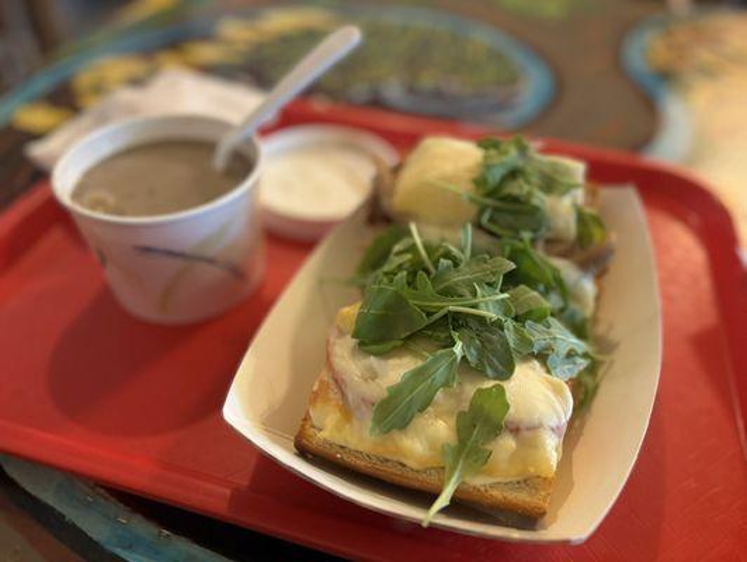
measured distance the white plastic spoon seen at (x=289, y=87) to the toasted bread slice seen at (x=430, y=476): 185mm
measured distance the green leafy garnish seen at (x=471, y=441) to the open-faced sandwich seen at (x=466, y=326): 44mm
measured distance the spot at (x=361, y=481) to the white paper cup seen at (x=170, y=242): 136mm
measured distance the spot at (x=510, y=396) to the spot at (x=708, y=392): 117mm
distance to the white paper cup seen at (x=170, y=242) minus distance to the toasted bread slice seen at (x=430, y=476): 81mm
more distant of the spot at (x=209, y=396) / the spot at (x=510, y=396): The spot at (x=209, y=396)
